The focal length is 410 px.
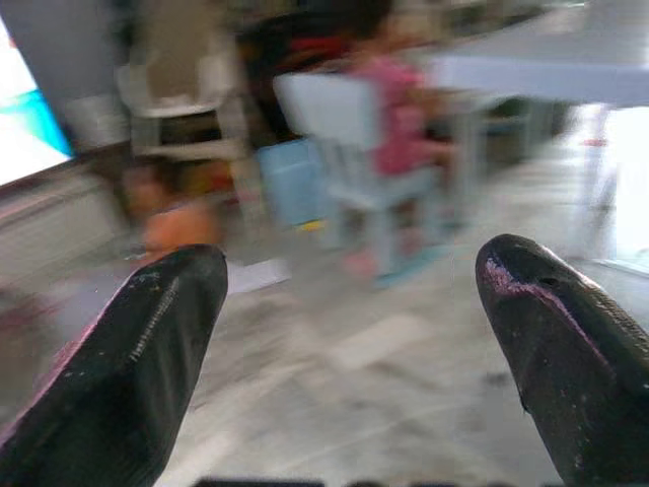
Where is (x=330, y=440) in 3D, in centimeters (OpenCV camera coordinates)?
(0.3, 42.6, 88.4)

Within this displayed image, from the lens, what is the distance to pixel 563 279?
0.07 meters

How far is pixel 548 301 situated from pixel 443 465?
89.0 centimetres

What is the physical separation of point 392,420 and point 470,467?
0.17 meters

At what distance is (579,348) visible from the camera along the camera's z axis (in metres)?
0.07

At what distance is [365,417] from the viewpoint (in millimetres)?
915

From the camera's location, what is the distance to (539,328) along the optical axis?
74 millimetres

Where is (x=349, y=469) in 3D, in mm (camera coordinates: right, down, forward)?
(41, 462, 837)

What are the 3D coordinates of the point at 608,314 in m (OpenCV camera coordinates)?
(0.044, 0.011, 0.066)

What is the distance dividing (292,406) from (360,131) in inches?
26.59

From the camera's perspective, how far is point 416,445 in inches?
33.75

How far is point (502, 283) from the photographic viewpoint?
88 mm

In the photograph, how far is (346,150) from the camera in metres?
1.15

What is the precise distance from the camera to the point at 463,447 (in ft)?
2.77

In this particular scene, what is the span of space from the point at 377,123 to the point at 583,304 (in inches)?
38.08

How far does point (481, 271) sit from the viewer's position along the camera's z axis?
0.343 ft
